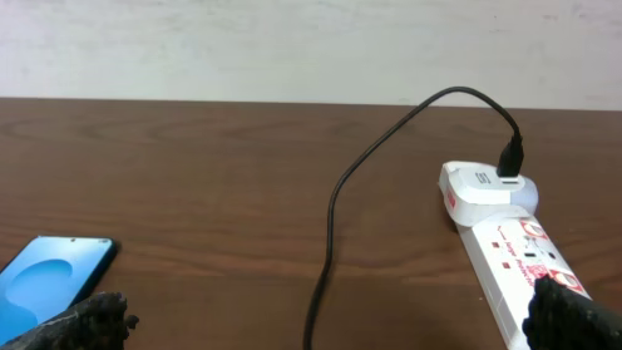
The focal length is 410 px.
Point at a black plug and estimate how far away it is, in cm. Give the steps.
Location: (512, 156)
Edges: (505, 177), (518, 134)
Size in pixels = √((518 - 505)² + (177 - 134)²) = 45 px
Actual size ≈ 3.6 cm
Distance = focal length · actual size / size in pixels = 410 · 3.6 / 45 = 32.8 cm
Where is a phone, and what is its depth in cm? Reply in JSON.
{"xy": [49, 276], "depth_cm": 30.6}
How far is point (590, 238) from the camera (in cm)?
35.5
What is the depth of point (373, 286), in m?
0.310
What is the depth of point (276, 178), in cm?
43.5
